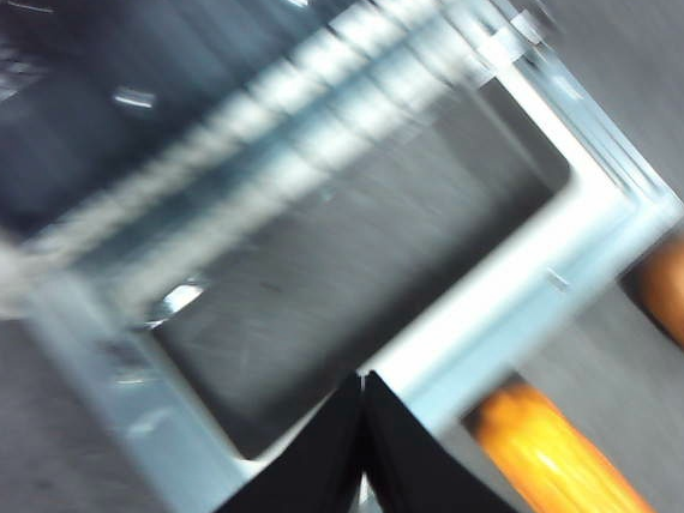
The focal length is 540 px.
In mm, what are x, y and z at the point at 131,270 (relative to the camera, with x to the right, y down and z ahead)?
(-112, 7, 297)

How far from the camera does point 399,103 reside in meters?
0.327

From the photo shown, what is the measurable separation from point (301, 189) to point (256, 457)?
0.145 m

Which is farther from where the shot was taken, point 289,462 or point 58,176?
point 58,176

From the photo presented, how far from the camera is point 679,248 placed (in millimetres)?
296

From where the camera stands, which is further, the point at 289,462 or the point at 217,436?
the point at 217,436

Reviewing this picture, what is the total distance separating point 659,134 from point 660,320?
12.0cm

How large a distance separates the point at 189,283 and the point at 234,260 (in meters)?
0.027

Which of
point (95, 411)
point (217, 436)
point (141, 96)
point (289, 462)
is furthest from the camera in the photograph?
point (141, 96)

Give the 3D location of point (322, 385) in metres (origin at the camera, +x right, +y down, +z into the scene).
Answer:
(-0.011, 0.070, 0.295)

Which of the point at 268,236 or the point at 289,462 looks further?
the point at 268,236

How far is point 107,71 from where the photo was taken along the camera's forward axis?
311 millimetres

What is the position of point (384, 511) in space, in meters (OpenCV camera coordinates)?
(0.007, 0.043, 0.092)

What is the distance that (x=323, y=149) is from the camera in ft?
1.046

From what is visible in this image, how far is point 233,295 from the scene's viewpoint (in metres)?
0.300

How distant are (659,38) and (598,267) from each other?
0.551 ft

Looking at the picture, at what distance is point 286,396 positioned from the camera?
0.292 m

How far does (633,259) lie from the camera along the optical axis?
322mm

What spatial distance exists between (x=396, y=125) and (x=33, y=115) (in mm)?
201

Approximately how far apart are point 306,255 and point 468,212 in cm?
9.9

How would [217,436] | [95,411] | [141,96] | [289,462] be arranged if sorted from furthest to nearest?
[141,96], [95,411], [217,436], [289,462]

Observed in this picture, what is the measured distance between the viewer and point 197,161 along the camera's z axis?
30.7cm

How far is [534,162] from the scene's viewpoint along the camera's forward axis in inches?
12.95
